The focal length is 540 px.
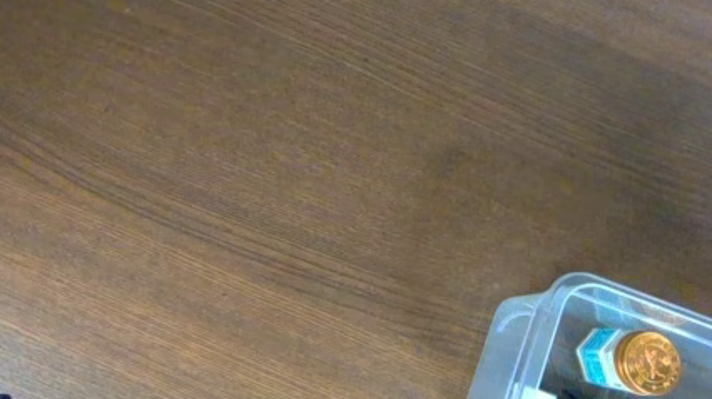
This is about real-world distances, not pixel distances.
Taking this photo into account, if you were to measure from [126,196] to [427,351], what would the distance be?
246 millimetres

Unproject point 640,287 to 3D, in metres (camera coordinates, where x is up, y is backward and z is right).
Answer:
(-0.067, -0.430, 0.212)

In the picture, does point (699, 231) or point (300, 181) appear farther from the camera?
point (699, 231)

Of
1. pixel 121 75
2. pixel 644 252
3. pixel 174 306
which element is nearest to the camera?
pixel 174 306

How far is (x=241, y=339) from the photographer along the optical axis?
1.229 feet

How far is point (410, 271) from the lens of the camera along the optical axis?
0.404m

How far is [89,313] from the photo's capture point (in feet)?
1.183

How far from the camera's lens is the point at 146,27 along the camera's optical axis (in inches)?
16.07

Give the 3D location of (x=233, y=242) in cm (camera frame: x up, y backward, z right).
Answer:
(-3.2, -38.7, -9.0)

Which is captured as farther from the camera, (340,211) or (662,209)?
(662,209)

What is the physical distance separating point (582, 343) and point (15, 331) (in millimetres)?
401

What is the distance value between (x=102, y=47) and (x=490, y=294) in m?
0.346

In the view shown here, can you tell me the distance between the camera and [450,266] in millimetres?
410

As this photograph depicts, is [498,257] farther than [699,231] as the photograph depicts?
No

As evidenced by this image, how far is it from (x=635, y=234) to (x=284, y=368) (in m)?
0.284

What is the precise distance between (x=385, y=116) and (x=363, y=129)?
2.0 centimetres

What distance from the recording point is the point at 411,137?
42.5cm

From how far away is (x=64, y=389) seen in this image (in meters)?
0.348

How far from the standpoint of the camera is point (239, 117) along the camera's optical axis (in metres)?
0.406

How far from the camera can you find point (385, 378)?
386 millimetres

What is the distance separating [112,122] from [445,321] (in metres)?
0.286

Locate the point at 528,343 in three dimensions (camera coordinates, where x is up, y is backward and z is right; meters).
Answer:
(-0.081, -0.313, 0.096)

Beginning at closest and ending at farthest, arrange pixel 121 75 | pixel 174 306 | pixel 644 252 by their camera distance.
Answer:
1. pixel 174 306
2. pixel 121 75
3. pixel 644 252
